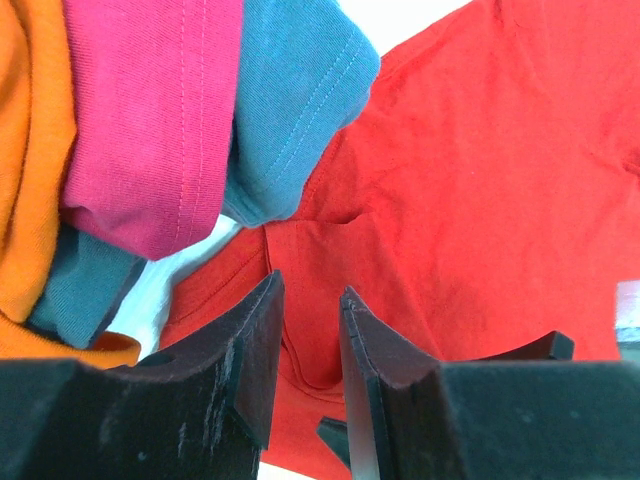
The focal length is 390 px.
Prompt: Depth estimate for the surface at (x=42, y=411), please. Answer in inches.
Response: 1.3

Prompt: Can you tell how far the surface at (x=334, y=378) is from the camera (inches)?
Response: 10.2

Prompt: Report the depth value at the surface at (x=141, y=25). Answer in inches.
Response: 4.3

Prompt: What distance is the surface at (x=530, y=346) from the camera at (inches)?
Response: 7.9

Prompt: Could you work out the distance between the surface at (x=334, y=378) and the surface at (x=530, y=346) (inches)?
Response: 4.7

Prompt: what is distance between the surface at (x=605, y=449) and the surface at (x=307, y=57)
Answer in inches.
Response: 5.9

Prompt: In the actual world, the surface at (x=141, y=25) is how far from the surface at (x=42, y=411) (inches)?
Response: 4.4

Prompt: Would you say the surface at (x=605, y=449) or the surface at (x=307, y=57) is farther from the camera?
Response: surface at (x=307, y=57)

